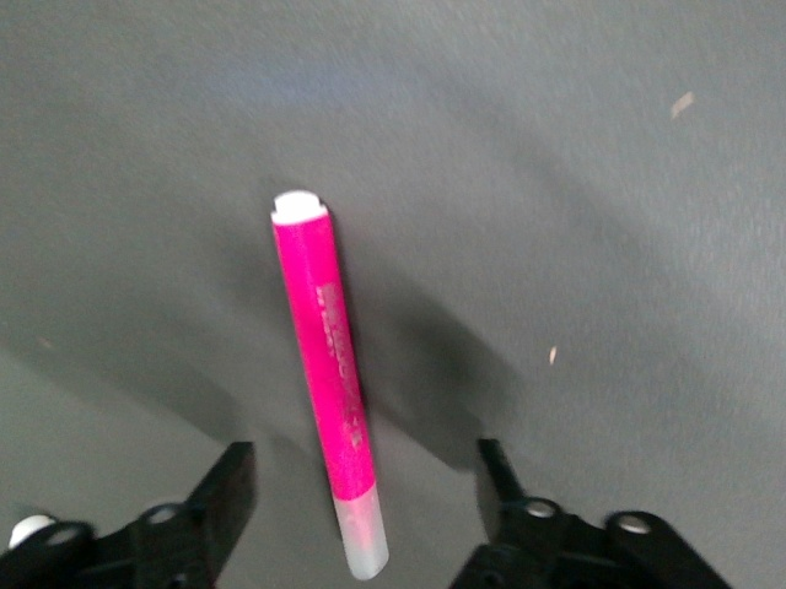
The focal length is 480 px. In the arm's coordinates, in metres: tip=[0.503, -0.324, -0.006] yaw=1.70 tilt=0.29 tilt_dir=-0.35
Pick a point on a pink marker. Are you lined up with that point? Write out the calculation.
Pink marker: pixel (301, 220)
Going straight down, the gripper lands at: (366, 479)
Error right in the picture ≈ -0.010 m
Error up in the picture ≈ 0.092 m
Picture right, in the arm's axes = (cos(yaw), sin(yaw)) = (cos(1.70), sin(1.70)) = (-0.129, 0.992)
Picture up, in the arm's axes = (-sin(yaw), cos(yaw)) = (-0.992, -0.129)
Move = error right · picture right + error up · picture up = -0.010 · (-0.129, 0.992) + 0.092 · (-0.992, -0.129) = (-0.090, -0.022) m
Target = tip + move = (0.503, -0.324) + (-0.090, -0.022) = (0.413, -0.346) m
Length of the move = √((-0.090)² + (-0.022)²) = 0.093 m
Lined up (within 0.02 m)? 0.093 ≥ 0.02, so no
